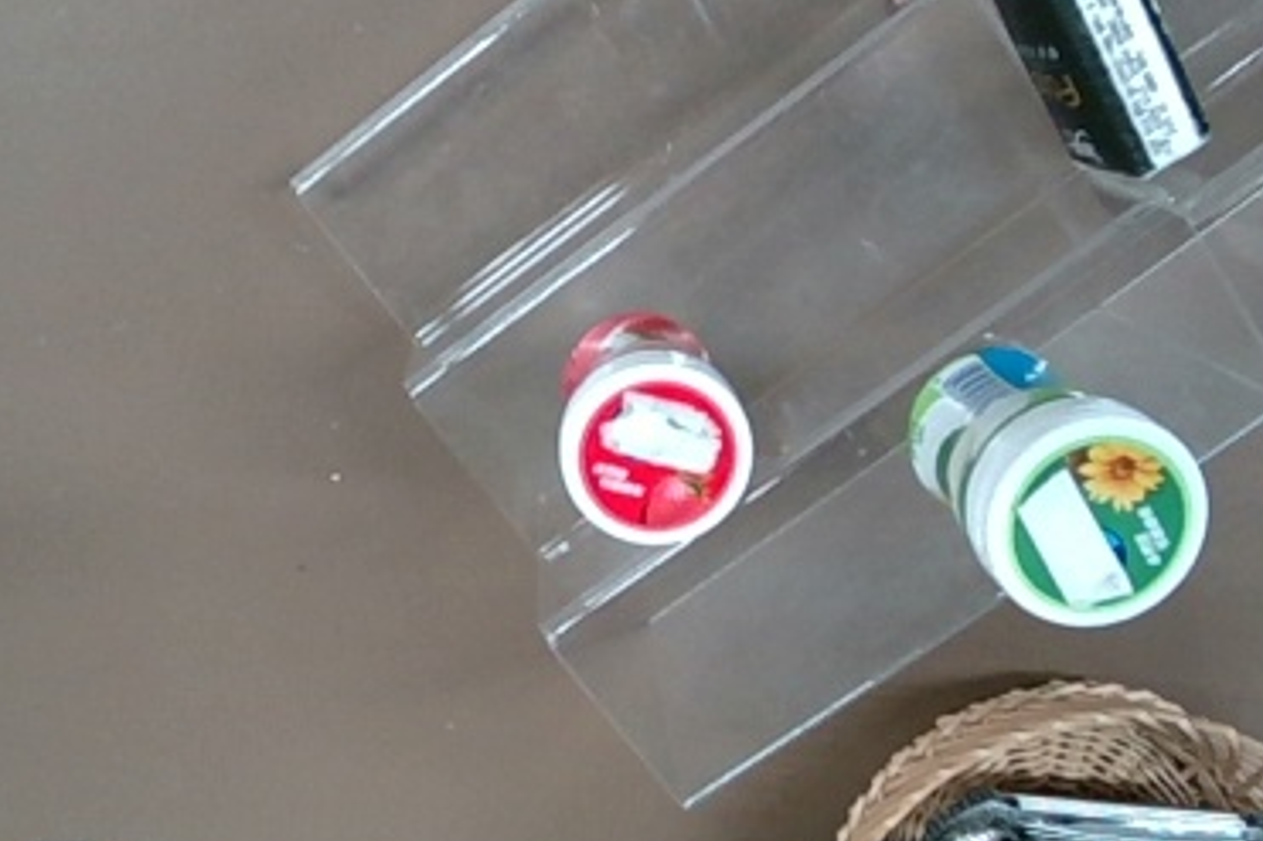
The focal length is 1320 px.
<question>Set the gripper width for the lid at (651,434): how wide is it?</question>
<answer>5.4 cm.</answer>
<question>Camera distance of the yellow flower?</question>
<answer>31.2 cm.</answer>
